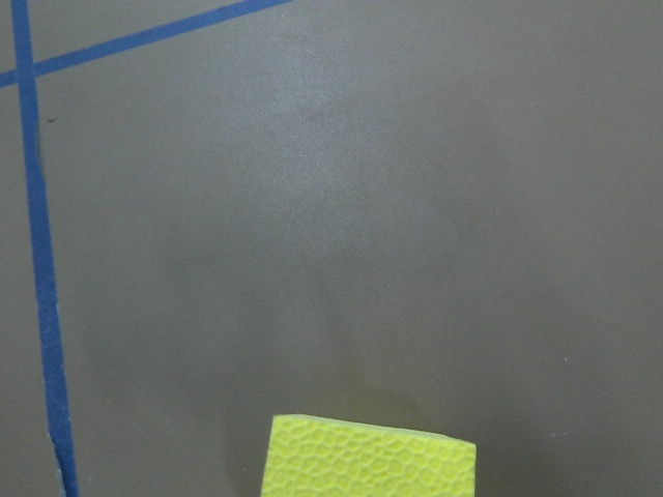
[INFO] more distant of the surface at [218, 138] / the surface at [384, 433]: surface at [218, 138]
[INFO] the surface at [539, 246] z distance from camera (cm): 22.2
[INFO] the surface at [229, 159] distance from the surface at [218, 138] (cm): 1.5
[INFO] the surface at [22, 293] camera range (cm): 22.8
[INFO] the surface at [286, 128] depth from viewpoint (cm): 24.9
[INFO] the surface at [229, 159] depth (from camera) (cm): 24.5
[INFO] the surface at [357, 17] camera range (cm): 26.9
